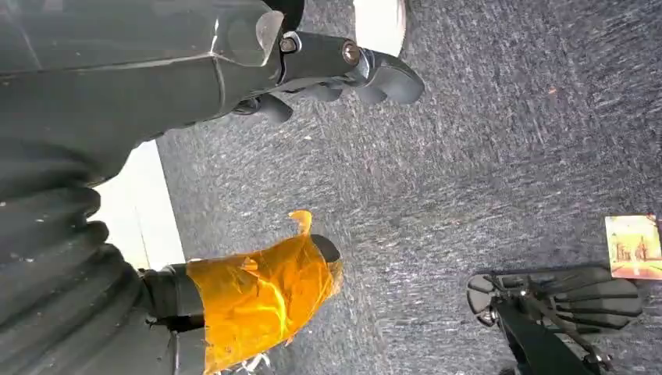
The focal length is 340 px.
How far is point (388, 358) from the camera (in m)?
0.768
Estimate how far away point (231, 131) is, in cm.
101.0
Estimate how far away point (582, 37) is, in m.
0.475
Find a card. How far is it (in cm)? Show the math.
Pixel: (632, 246)
Edges: (632, 215), (635, 279)
Size in the image = √((635 - 632)² + (279 - 215)²) = 64 px
Actual size ≈ 9.0 cm
Depth = focal length · actual size / size in the image = 340 · 9.0 / 64 = 47.8 cm
